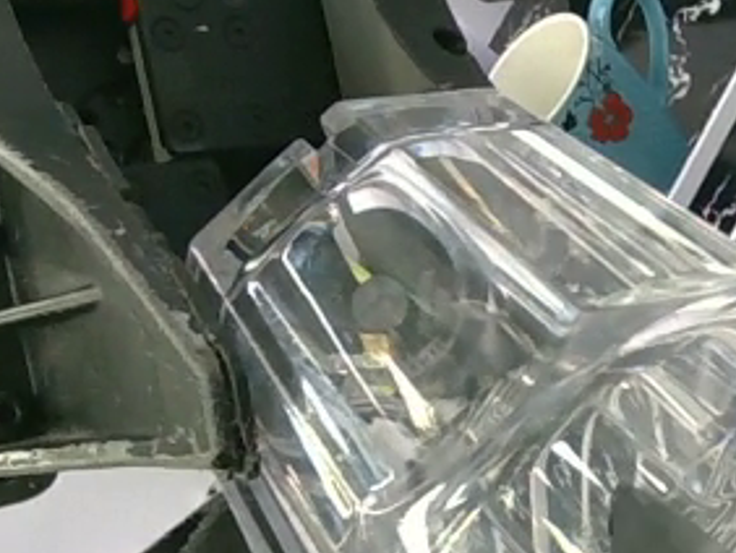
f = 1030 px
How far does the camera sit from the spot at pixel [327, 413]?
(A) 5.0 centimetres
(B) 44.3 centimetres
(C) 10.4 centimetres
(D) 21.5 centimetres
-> C
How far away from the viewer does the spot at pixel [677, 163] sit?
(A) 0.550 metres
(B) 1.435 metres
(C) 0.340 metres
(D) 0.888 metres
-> A
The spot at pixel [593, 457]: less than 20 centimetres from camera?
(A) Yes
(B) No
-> A
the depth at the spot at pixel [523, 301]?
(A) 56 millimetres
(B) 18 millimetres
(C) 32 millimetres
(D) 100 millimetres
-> D
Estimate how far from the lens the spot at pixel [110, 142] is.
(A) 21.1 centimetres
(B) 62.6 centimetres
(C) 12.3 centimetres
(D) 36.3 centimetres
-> A
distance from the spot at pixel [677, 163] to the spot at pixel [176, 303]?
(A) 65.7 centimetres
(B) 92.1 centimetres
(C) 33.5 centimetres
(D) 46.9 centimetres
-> D
